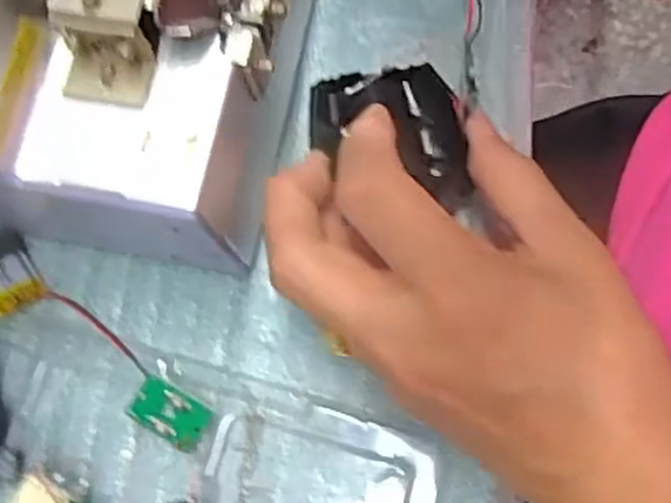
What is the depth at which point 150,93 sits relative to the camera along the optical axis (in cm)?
23.7

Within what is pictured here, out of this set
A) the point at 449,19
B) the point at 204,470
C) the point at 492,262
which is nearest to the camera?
the point at 492,262

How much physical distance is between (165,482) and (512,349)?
13.6cm

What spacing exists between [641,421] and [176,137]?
0.490 ft

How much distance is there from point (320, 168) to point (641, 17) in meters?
0.951

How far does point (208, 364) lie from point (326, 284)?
78 mm

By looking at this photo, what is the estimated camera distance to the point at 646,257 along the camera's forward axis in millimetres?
373

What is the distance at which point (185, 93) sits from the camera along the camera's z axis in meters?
0.236

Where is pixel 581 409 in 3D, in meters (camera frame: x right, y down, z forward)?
(0.066, 0.042, 0.225)

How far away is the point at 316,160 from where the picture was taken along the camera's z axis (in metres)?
0.273

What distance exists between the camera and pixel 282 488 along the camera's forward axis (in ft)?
0.940

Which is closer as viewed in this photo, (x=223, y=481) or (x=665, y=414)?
(x=665, y=414)

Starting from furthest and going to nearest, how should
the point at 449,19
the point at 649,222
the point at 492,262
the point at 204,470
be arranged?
the point at 649,222, the point at 449,19, the point at 204,470, the point at 492,262

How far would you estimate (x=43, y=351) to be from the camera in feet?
0.986

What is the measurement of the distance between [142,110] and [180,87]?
1.3 centimetres

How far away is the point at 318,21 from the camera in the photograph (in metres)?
0.327

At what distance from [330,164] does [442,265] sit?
66 millimetres

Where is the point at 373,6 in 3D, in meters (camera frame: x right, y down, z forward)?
(0.015, -0.097, 0.327)

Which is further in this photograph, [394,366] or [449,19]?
[449,19]

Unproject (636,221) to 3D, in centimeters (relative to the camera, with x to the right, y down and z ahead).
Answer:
(14.3, -1.5, 39.5)

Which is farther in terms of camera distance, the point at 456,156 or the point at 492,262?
the point at 456,156

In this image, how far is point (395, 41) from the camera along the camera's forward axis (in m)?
0.320

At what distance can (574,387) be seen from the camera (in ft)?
0.732
